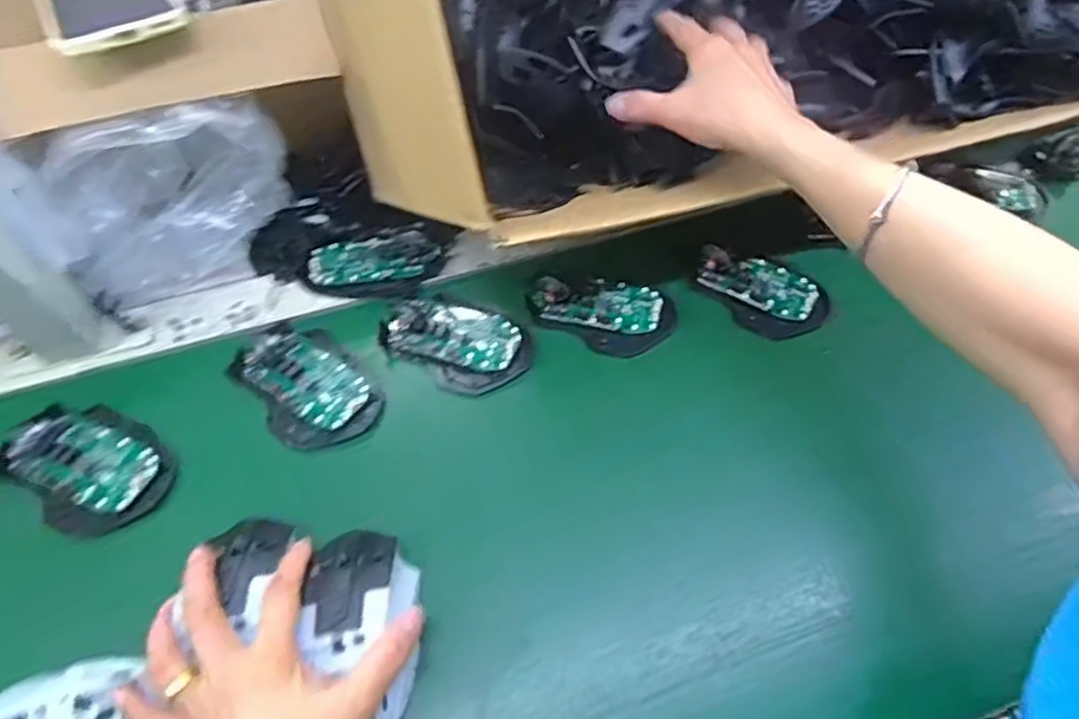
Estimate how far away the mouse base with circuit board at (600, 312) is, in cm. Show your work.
Edges: (525, 300), (675, 327)
Physical size ≈ 11.9 cm
Apparent size = sqrt((675 - 525)^2 + (327 - 300)^2) = 152 px
Focal length ≈ 680 px
Distance from the camera = focal length * physical size / apparent size = 680 * 11.9 / 152 = 53.2 cm
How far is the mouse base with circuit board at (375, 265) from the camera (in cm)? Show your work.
Edges: (300, 278), (449, 252)
Physical size ≈ 12.4 cm
Apparent size = sqrt((449 - 300)^2 + (278 - 252)^2) = 151 px
Distance from the camera = focal length * physical size / apparent size = 680 * 12.4 / 151 = 55.8 cm
